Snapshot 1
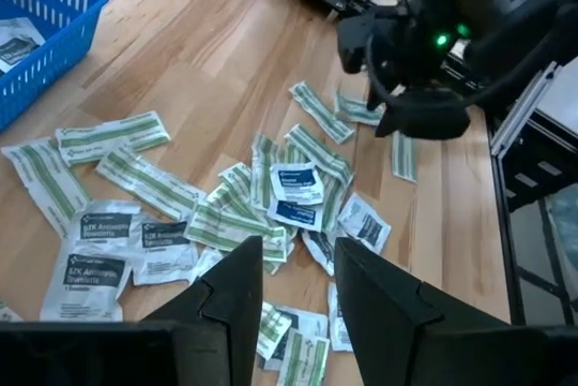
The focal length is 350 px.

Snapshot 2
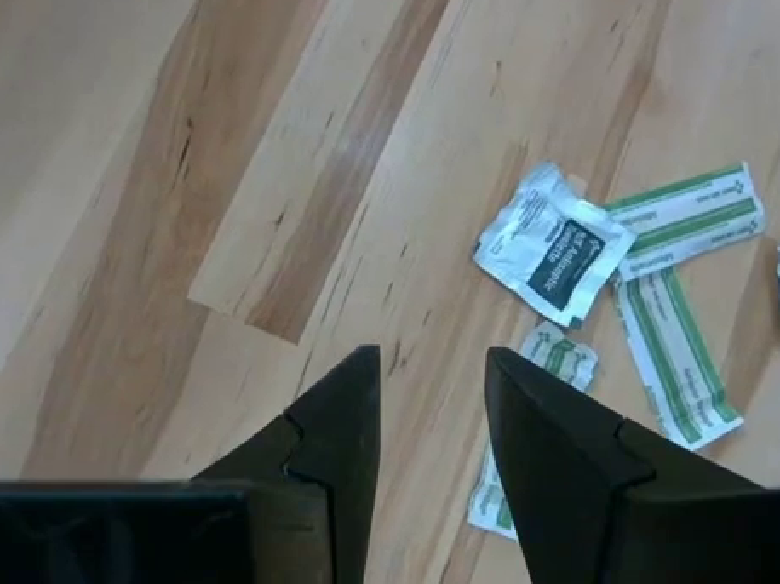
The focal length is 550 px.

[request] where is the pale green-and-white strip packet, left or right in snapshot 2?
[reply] right
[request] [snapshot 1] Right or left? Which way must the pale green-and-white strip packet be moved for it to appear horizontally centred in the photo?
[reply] right
